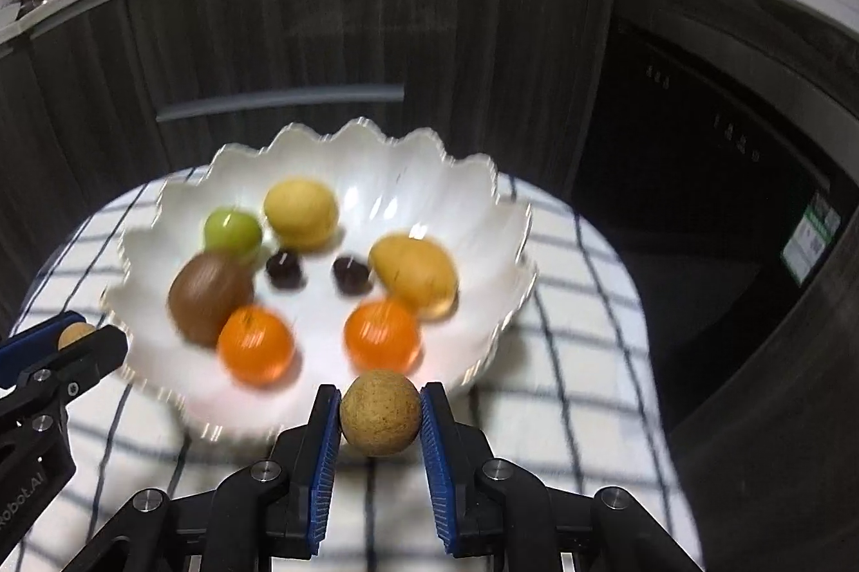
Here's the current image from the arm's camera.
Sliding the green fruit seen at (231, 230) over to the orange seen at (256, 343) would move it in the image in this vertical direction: down.
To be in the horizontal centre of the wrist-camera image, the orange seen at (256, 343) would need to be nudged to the right.
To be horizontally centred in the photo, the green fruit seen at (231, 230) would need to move right.
